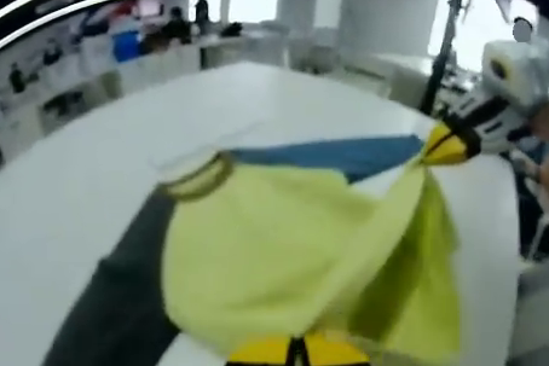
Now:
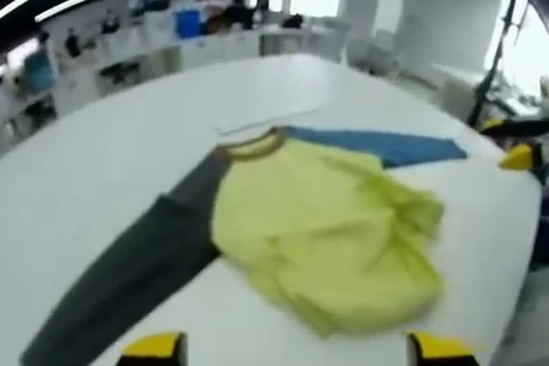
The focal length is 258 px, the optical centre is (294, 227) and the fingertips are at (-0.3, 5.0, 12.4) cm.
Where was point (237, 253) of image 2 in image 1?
[198, 327]
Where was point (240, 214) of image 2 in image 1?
[193, 273]
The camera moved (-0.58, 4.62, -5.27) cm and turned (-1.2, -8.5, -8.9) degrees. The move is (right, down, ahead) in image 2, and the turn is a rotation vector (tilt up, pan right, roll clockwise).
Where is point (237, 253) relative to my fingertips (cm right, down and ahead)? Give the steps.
Same point in image 1: (198, 327)
Lens distortion: too large to triangulate
Estimated depth ≈ 28.2 cm
Right of the camera ≈ -6.4 cm
Down from the camera ≈ 2.8 cm
From the fingertips = (right, down, depth) - fingertips = (-6.4, 2.8, 28.2) - (-0.3, 5.0, 12.4) = (-6.1, -2.2, 15.8) cm
If I closed now, would that point be between the fingertips? no
